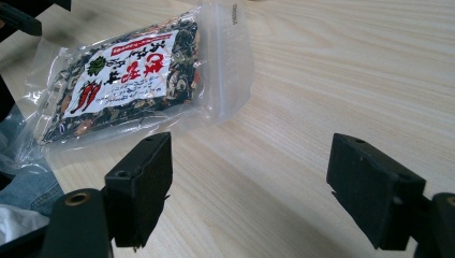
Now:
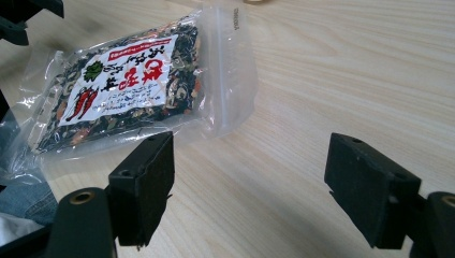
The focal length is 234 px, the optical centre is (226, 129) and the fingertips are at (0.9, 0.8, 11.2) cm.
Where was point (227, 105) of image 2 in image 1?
[225, 95]
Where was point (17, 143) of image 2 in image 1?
[24, 135]
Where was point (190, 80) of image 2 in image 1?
[190, 72]
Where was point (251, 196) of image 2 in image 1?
[248, 179]
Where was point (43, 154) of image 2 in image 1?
[48, 144]
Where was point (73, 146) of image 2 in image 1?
[77, 137]
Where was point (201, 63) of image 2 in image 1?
[200, 56]
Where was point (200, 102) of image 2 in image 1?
[199, 93]
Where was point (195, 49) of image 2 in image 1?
[195, 43]
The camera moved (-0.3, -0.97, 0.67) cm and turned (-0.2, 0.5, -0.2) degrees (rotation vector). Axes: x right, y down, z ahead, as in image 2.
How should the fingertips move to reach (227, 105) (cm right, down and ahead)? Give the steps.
Same point in image 1: (225, 95)
Lens distortion: small
Corrected for the turn = (225, 95) rotated by (0.2, -0.5, 0.2) degrees = (223, 94)
Disparity in y = 94 - 105 = -11 px
Pixels from centre = 94 - 129 = -35 px
Depth = (focal length · move down - pixels from centre · move ahead) / disparity = (234 · (-0.97) - (-35) · 0.67) / (-11) = (-226.98 - (-23.45)) / (-11) = -203.53 / (-11) = 18.5 cm
Right of the camera = (x - centre x) · depth / focal length = (227 - 226) · 18.5 / 234 = 0.1 cm
Down from the camera = (y - centre y) · depth / focal length = (105 - 129) · 18.5 / 234 = -1.9 cm
Offset = (right, down, depth) - fingertips = (0.1, -1.9, 18.5) - (0.9, 0.8, 11.2) = (-0.8, -2.7, 7.3) cm
Between the fingers? no
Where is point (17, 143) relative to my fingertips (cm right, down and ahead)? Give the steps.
Same point in image 1: (24, 135)
Lens distortion: small
Corrected for the turn = (24, 135) rotated by (0.2, -0.5, 0.2) degrees = (20, 134)
Disparity in y = 134 - 143 = -9 px, too small to triangulate
Depth ≈ 24.6 cm
Right of the camera ≈ -22.2 cm
Down from the camera ≈ 1.5 cm
Offset = (right, down, depth) - fingertips = (-22.2, 1.5, 24.6) - (0.9, 0.8, 11.2) = (-23.1, 0.7, 13.4) cm
Between the fingers? no
